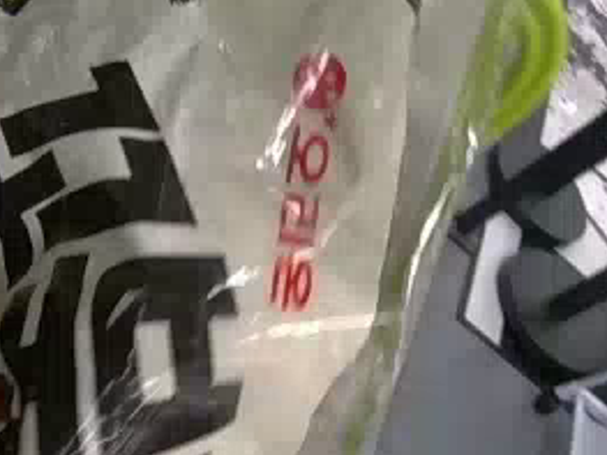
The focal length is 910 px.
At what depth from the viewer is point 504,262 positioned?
2.124 m

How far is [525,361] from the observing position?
2.014m

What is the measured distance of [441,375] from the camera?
183.0 cm

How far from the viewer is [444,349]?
1873 mm

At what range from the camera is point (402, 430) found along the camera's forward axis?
1684 mm

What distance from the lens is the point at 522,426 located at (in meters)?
1.903
